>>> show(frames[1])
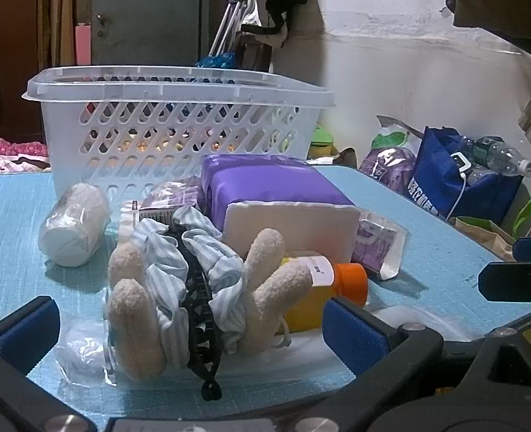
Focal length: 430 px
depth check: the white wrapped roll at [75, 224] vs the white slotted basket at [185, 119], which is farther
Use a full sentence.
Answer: Depth comparison of the white wrapped roll at [75, 224] and the white slotted basket at [185, 119]: the farther is the white slotted basket.
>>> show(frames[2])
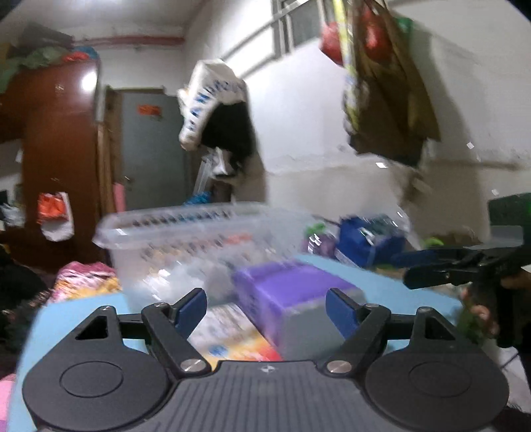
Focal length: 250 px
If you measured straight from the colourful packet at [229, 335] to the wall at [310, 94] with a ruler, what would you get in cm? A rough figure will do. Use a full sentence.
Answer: The estimated distance from the wall at [310, 94] to the colourful packet at [229, 335] is 116 cm.
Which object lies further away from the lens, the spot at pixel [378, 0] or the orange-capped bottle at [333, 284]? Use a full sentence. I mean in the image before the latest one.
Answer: Comparing the orange-capped bottle at [333, 284] and the spot at pixel [378, 0], the more distant object is the spot at pixel [378, 0].
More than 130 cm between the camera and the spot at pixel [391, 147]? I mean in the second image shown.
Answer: No.
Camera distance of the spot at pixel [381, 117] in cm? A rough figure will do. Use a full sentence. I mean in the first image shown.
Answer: The z-distance from the camera to the spot at pixel [381, 117] is 119 cm.
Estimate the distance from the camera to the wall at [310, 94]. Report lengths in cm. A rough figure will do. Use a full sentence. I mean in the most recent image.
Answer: The estimated depth of the wall at [310, 94] from the camera is 105 cm.
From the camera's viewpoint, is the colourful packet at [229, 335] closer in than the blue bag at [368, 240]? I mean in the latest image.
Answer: Yes.
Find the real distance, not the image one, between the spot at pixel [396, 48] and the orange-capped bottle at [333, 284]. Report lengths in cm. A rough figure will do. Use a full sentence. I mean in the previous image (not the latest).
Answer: As the crow flies, the spot at pixel [396, 48] to the orange-capped bottle at [333, 284] is 104 cm.
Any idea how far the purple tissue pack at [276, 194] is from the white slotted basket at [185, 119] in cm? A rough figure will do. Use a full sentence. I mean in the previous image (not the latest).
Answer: From the purple tissue pack at [276, 194] to the white slotted basket at [185, 119] it is 11 cm.
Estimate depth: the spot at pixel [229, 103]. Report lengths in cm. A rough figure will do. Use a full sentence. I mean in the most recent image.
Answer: Seen from the camera, the spot at pixel [229, 103] lies at a depth of 138 cm.
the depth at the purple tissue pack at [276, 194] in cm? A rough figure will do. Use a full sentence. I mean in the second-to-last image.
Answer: Judging by eye, the purple tissue pack at [276, 194] is 29 cm from the camera.
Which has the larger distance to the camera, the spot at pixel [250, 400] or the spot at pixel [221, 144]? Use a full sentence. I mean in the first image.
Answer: As for the spot at pixel [250, 400] and the spot at pixel [221, 144], the farther away is the spot at pixel [221, 144].
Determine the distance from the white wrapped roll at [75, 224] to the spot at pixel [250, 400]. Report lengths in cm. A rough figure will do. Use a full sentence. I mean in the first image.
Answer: The white wrapped roll at [75, 224] and the spot at pixel [250, 400] sit about 17 cm from each other.
